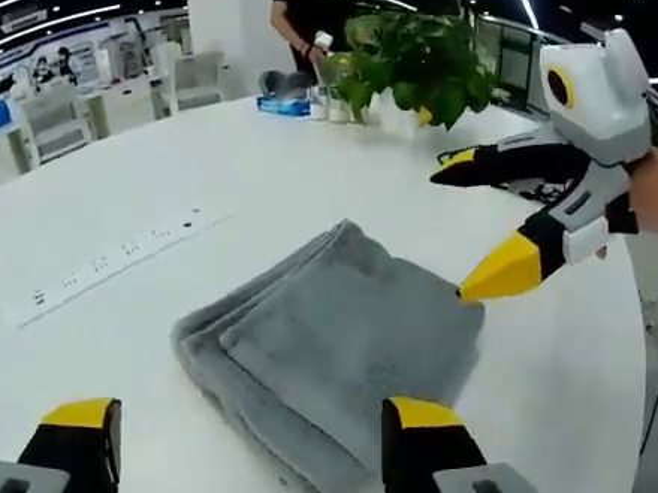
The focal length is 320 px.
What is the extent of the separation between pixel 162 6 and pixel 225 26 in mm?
3473

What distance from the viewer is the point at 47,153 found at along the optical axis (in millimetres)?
1527

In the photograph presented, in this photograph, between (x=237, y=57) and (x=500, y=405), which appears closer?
(x=500, y=405)

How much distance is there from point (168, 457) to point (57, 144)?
2.469 m

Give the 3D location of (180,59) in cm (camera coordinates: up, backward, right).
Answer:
(156.9, -205.7, -112.7)

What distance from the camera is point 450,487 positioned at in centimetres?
5.7

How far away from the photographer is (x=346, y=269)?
0.257 metres

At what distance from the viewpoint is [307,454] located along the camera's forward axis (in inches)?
5.43

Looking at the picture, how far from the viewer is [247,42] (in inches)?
99.39

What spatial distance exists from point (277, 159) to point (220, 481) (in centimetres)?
48.9

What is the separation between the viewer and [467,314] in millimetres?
228

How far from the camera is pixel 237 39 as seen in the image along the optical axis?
8.343 ft

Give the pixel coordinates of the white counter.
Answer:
(96, 329)

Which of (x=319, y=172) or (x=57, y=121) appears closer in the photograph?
(x=319, y=172)

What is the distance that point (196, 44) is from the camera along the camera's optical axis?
9.617ft

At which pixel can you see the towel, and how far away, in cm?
[328, 344], 19.9 cm

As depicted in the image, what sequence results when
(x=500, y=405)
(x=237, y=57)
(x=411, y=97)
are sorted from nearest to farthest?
(x=500, y=405), (x=411, y=97), (x=237, y=57)

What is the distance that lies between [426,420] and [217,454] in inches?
5.74

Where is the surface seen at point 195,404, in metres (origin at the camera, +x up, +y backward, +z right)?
(-0.111, -0.188, -0.090)
